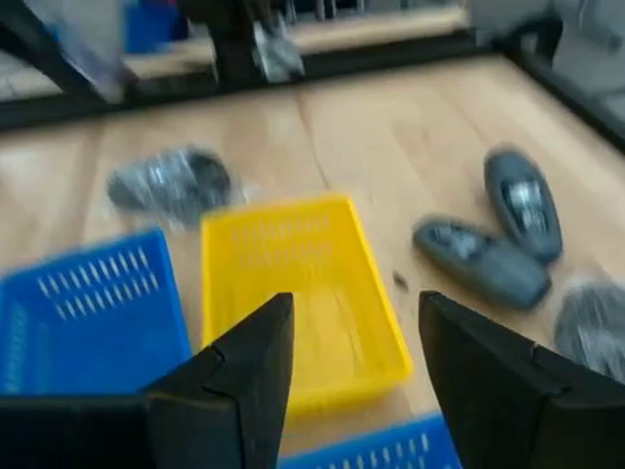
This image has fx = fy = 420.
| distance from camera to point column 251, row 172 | 44.3cm |
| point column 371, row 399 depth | 27.4cm |
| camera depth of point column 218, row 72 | 54.4cm |
